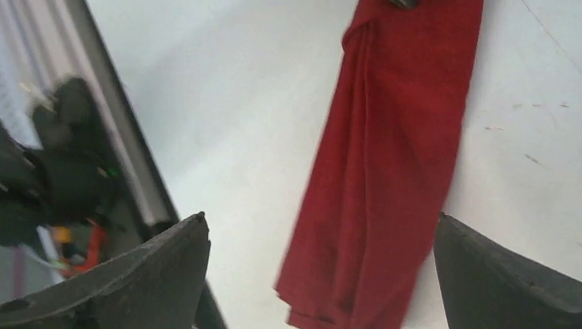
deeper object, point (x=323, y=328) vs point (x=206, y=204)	point (x=206, y=204)
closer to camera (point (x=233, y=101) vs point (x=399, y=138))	point (x=399, y=138)
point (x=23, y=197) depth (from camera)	29.9 cm
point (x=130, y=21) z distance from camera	39.2 cm
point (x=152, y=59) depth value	38.1 cm
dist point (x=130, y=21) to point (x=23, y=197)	17.9 cm
